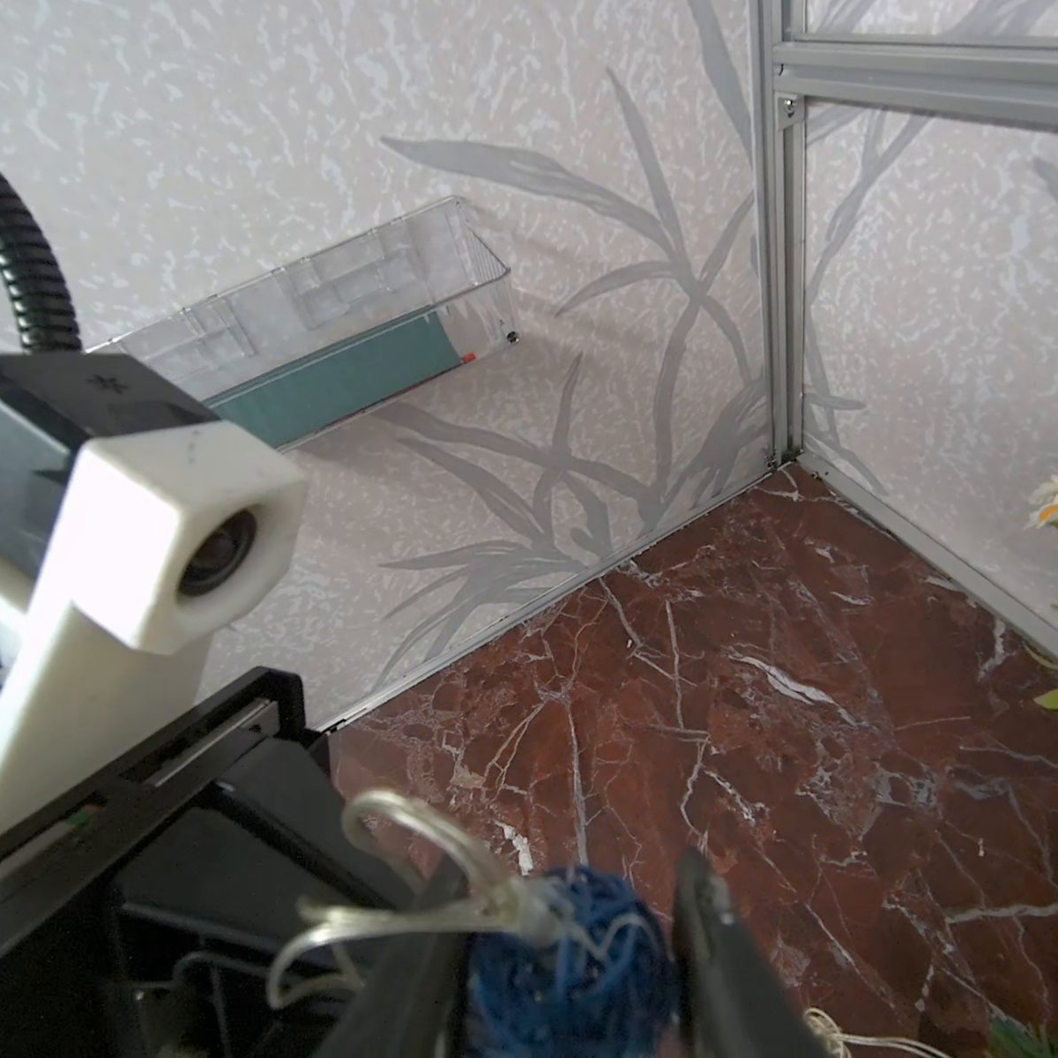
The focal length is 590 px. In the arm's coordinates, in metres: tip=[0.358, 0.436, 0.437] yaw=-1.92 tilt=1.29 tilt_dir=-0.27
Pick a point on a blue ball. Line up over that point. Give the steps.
Blue ball: at (569, 953)
Where the gripper would land: (570, 872)
Offset right in the image ≈ 0.003 m
Offset up in the image ≈ -0.013 m
Image right, in the arm's axes = (cos(yaw), sin(yaw)) = (cos(-1.92), sin(-1.92)) = (-0.342, -0.940)
Image up, in the arm's axes = (-sin(yaw), cos(yaw)) = (0.940, -0.342)
Move = offset right × image right + offset up × image up = 0.003 × (-0.342, -0.940) + (-0.013) × (0.940, -0.342) = (-0.013, 0.002) m
Goal = tip + move = (0.358, 0.436) + (-0.013, 0.002) = (0.345, 0.438) m
Distance to move = √((-0.013)² + 0.002²) = 0.013 m
Lined up before the move (within 0.02 m)? 0.013 < 0.02, so yes
